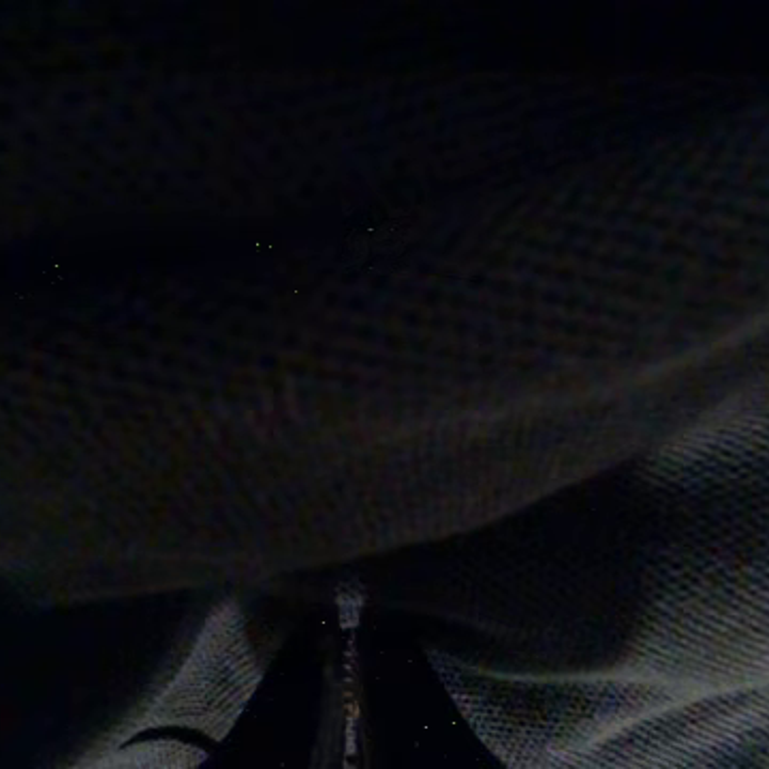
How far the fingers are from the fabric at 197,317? My estimate: 2.1 in.
